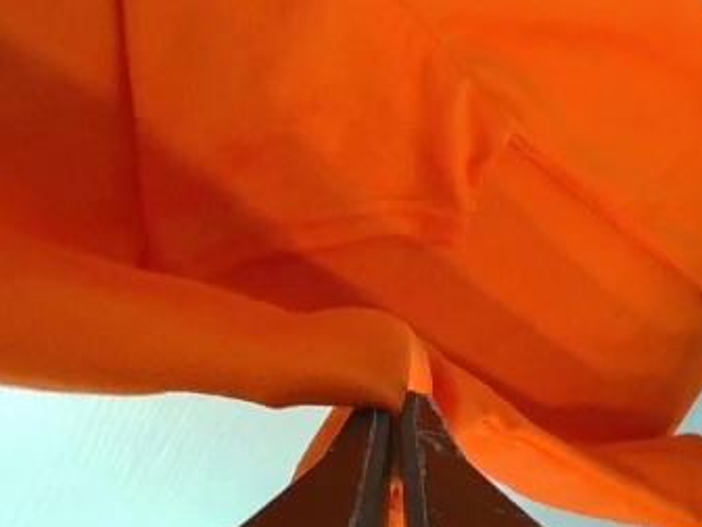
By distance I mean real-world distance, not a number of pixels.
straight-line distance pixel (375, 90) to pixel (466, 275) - 0.105 meters
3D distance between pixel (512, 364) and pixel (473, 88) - 0.154 meters
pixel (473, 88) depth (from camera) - 0.317 meters
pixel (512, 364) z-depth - 0.410 meters
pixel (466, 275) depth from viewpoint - 0.364 meters
